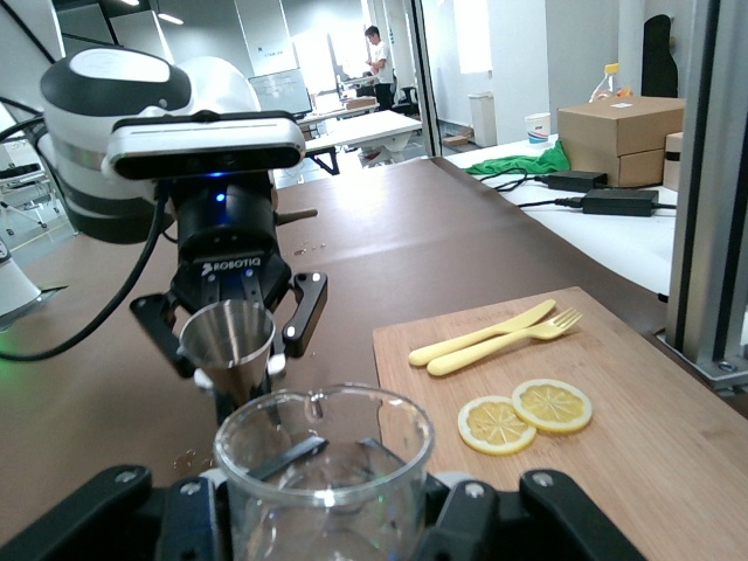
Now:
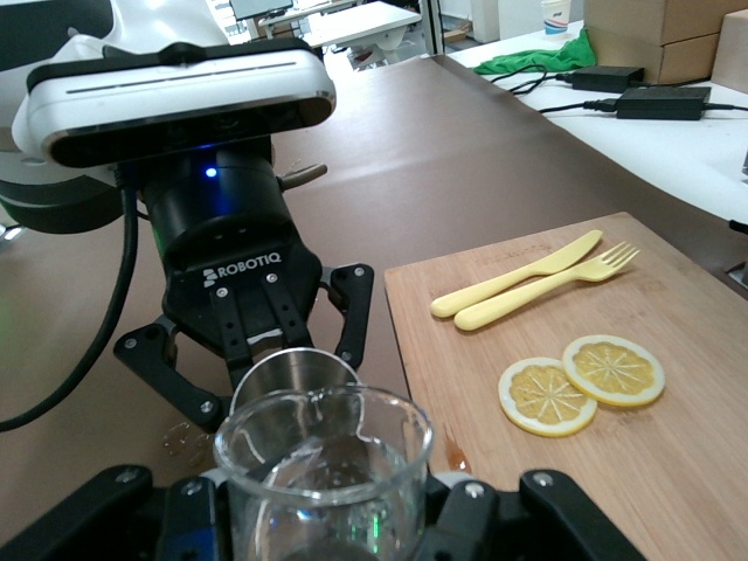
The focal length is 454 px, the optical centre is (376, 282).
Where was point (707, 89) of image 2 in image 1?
[655, 192]
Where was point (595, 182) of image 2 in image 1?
[558, 264]
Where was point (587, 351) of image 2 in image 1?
[532, 391]
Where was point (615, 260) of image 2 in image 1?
[563, 322]
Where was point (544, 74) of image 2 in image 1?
[524, 175]
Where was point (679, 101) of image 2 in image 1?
[632, 200]
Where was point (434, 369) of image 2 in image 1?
hidden
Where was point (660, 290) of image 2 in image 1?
[598, 346]
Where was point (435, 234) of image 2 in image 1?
[419, 303]
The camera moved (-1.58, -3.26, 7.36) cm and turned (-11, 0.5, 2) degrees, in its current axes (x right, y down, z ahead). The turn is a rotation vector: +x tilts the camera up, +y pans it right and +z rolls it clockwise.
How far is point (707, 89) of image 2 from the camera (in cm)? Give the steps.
In image 1: (655, 192)
Lens distortion: small
Without the rotation = (655, 192) rotated by (11, -0.5, -2) degrees = (661, 87)
Disparity in x = 661 − 707 = -46 px
Pixels from centre = 661 − 376 = 285 px
Depth = (focal length × move right − pixels from centre × move ahead) ÷ disparity = (454 × (-1.58) − 285 × 7.36) ÷ (-46) = (-717.32 − 2097.6) ÷ (-46) = -2814.92 ÷ (-46) = 61.2 cm
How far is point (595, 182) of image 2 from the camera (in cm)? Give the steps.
In image 1: (558, 264)
Lens distortion: small
Without the rotation = (558, 264) rotated by (11, -0.5, -2) degrees = (556, 169)
Disparity in x = 556 − 595 = -39 px
Pixels from centre = 556 − 376 = 180 px
Depth = (focal length × move right − pixels from centre × move ahead) ÷ disparity = (454 × (-1.58) − 180 × 7.36) ÷ (-39) = (-717.32 − 1324.8) ÷ (-39) = -2042.12 ÷ (-39) = 52.4 cm
